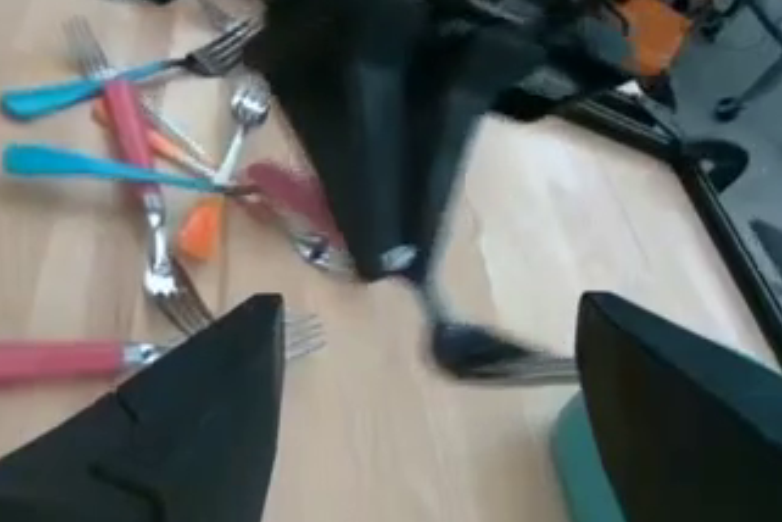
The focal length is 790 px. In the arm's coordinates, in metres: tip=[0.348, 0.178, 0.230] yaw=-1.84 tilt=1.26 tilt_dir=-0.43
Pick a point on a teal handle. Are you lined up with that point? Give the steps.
Teal handle: pixel (32, 159)
Where the gripper would land if it went straight down: below the image
Error right in the image: about -0.085 m
Error up in the image: about 0.235 m
Image right, in the arm's axes = (cos(yaw), sin(yaw)) = (cos(-1.84), sin(-1.84)) = (-0.266, -0.964)
Image up, in the arm's axes = (-sin(yaw), cos(yaw)) = (0.964, -0.266)
Move = error right * image right + error up * image up = -0.085 * (-0.266, -0.964) + 0.235 * (0.964, -0.266) = (0.249, 0.019) m
Goal = tip + move = (0.348, 0.178) + (0.249, 0.019) = (0.597, 0.197) m
Length of the move = sqrt(0.249^2 + 0.019^2) = 0.250 m
Lined up (within 0.02 m)? 0.250 >= 0.02, so no
